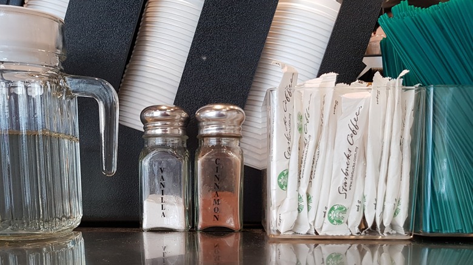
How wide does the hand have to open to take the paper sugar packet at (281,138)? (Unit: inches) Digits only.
0.7
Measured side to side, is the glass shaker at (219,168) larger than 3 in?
no
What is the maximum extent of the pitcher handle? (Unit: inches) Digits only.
3.1
